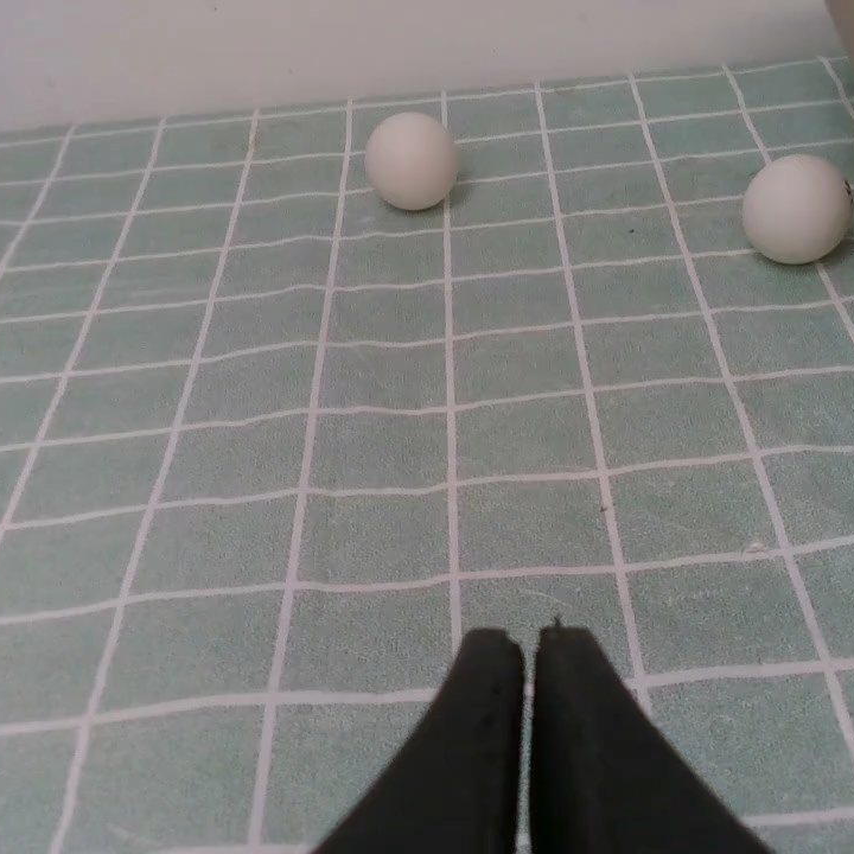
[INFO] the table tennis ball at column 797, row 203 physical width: 4 cm
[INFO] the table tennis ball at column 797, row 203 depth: 40 cm
